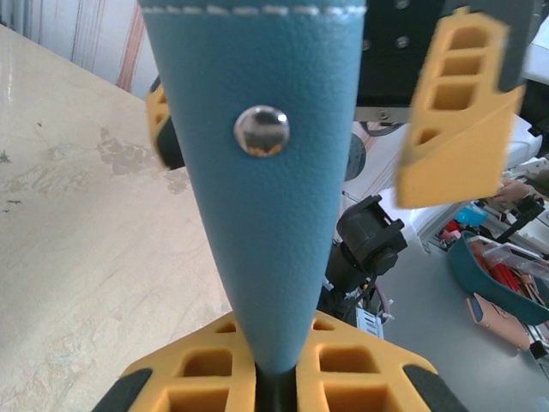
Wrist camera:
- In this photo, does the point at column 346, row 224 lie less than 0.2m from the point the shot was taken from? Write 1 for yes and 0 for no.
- 0
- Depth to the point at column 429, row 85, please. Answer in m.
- ~0.099m
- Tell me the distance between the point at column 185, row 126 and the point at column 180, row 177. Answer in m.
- ~0.518m
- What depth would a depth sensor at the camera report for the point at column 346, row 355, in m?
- ~0.069m
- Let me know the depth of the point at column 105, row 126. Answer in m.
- ~0.552m
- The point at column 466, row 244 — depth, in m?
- ~0.719m
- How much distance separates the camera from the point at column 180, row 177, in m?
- ~0.547m
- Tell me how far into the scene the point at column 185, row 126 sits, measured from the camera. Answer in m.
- ~0.048m
